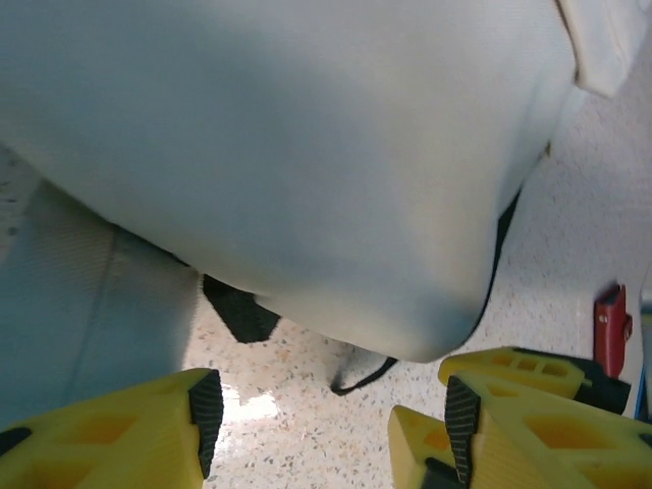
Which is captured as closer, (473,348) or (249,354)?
(249,354)

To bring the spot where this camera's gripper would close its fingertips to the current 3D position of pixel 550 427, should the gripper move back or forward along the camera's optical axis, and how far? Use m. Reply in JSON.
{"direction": "back", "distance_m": 0.023}

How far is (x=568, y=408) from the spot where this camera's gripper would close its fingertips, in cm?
4.8

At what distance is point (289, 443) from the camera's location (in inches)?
7.64

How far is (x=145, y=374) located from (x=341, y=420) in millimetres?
113

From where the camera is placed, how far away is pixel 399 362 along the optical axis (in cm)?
23.9

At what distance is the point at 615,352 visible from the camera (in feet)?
1.47

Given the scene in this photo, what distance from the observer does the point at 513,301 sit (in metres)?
0.32

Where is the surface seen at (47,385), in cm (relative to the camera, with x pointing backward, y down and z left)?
(-12.1, 4.4, 8.6)

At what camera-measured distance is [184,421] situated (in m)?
0.07

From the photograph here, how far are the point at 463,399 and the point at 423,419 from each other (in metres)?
0.09

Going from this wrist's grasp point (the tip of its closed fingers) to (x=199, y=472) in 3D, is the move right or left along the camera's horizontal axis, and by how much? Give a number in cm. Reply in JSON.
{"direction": "left", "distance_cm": 2.8}

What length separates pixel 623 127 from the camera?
438 mm

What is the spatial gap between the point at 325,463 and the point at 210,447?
0.14 m

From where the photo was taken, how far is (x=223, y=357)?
16.7 cm

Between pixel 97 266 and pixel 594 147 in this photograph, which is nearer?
pixel 97 266

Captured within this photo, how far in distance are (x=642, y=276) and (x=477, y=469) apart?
620 mm

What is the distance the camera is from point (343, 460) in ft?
0.72

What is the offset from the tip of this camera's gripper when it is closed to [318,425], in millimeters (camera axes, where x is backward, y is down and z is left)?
(-111, 60, 5)

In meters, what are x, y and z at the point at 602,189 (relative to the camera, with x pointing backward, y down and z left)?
(-0.416, -0.057, -0.293)

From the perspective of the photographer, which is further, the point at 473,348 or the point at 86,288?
the point at 473,348

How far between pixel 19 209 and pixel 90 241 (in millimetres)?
21

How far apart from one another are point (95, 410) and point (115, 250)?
3.08 inches

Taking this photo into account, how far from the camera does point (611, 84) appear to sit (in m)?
0.18

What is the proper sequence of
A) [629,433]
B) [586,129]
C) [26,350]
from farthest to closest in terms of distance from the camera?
[586,129]
[26,350]
[629,433]

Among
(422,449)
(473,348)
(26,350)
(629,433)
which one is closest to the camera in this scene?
(629,433)

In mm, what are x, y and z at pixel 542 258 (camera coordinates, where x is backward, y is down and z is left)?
(-344, 12, -189)
